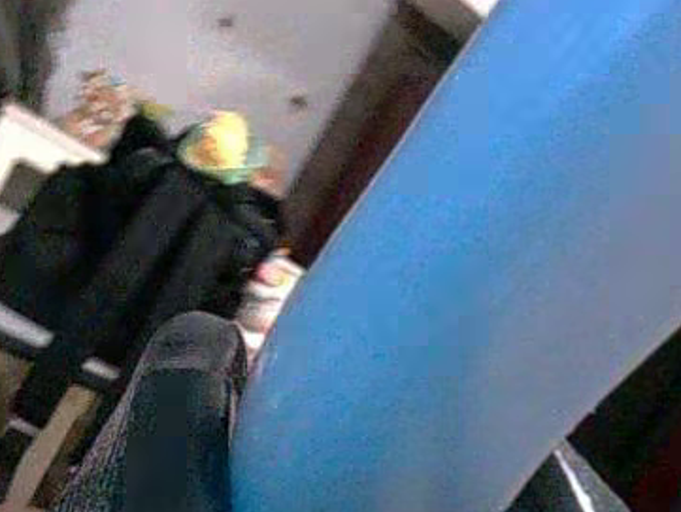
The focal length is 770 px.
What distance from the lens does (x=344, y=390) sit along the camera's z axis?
2.38 inches

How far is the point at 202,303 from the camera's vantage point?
75.1 centimetres

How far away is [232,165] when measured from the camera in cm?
73.5

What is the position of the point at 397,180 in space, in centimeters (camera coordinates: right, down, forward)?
(0.4, -0.6, 6.0)

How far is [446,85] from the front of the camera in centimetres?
6.3

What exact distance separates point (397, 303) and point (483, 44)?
0.85 inches

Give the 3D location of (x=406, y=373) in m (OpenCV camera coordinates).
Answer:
(0.005, 0.009, 0.058)

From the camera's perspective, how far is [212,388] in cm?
7.0

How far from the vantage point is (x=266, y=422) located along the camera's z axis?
0.063m

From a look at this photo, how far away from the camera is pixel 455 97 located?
60 mm

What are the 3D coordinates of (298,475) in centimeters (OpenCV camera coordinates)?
(-0.4, 1.8, 6.3)

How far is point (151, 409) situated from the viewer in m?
0.067

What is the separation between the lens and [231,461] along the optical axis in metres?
0.064
